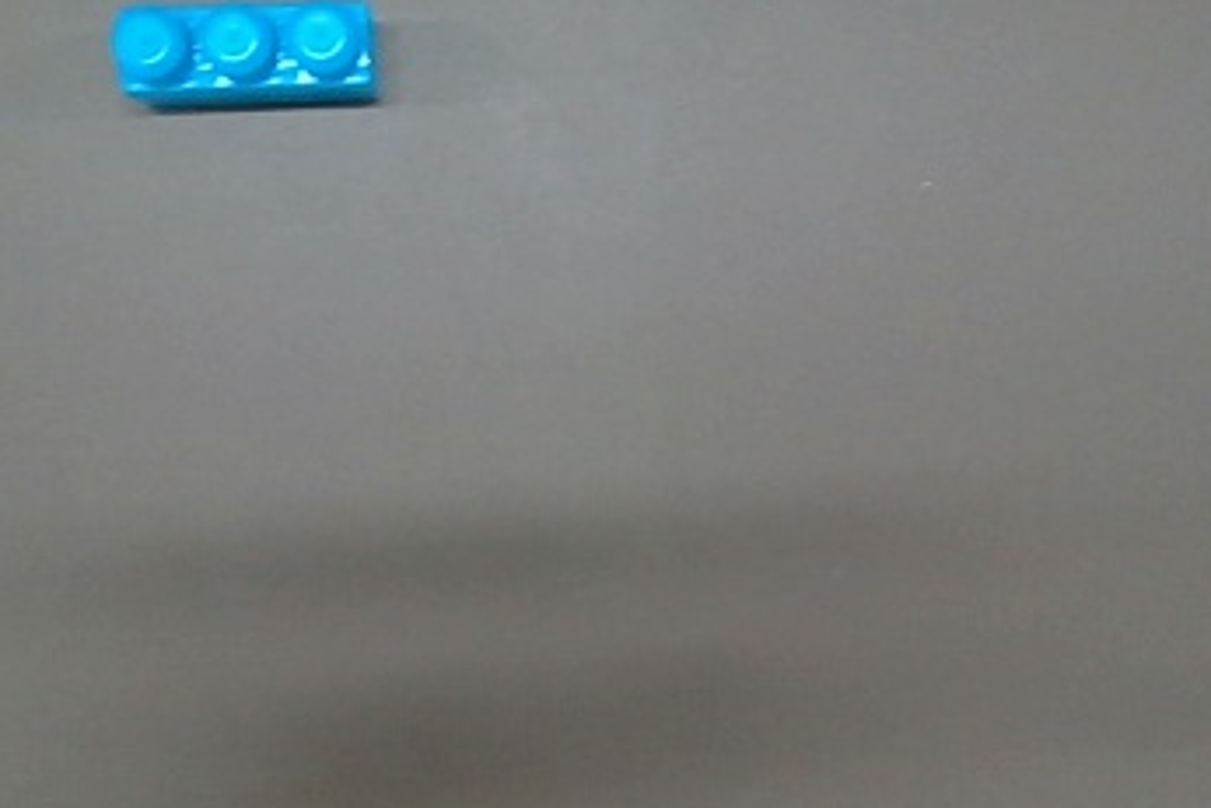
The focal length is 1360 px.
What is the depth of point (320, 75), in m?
0.509
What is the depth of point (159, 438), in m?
0.563
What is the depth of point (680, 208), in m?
0.559
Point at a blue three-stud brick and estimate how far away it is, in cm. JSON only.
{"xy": [260, 50], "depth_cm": 50.2}
